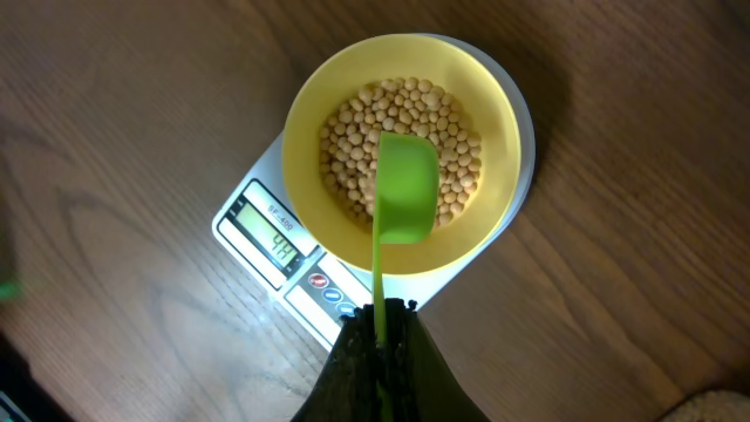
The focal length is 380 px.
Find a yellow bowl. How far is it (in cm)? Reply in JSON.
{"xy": [389, 56], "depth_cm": 19.6}
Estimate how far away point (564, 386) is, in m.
0.271
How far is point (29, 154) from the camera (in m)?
0.328
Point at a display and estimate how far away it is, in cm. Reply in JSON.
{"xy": [270, 239], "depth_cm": 27.7}
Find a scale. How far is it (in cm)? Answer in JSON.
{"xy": [319, 287], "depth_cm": 27.4}
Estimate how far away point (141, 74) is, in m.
0.300
